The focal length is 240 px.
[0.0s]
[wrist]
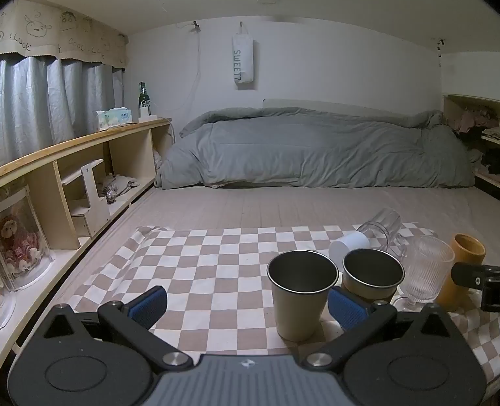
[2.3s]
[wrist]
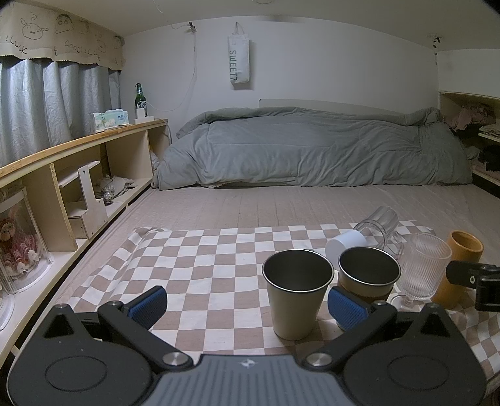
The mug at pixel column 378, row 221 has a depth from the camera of 463 mm.
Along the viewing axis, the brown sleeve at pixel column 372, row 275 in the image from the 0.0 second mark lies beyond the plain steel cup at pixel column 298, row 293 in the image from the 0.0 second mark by 64 mm.
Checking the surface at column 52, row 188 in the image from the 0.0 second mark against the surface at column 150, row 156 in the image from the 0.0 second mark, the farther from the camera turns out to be the surface at column 150, row 156 in the image from the 0.0 second mark.
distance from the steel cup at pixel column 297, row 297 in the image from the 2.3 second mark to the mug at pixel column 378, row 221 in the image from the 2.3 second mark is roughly 320 mm
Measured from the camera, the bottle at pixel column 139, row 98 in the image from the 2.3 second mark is 1283 mm away.
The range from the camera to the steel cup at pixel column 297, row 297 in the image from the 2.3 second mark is 240 mm.
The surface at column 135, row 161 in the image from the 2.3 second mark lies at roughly 1147 mm from the camera.
